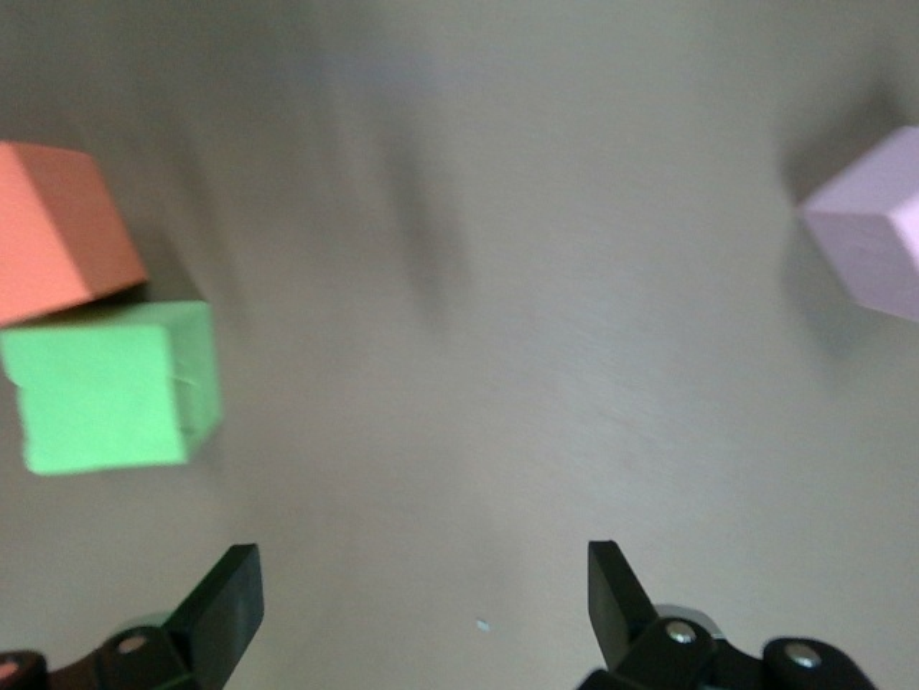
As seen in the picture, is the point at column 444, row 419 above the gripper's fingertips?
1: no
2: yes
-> 2
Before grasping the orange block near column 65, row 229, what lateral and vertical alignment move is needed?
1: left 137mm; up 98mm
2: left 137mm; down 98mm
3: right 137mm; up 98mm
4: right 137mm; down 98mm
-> 1
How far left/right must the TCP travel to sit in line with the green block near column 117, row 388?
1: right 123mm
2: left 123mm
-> 2
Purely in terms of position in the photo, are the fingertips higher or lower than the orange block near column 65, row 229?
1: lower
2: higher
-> 1
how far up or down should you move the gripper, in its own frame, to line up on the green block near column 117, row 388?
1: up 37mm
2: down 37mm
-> 1
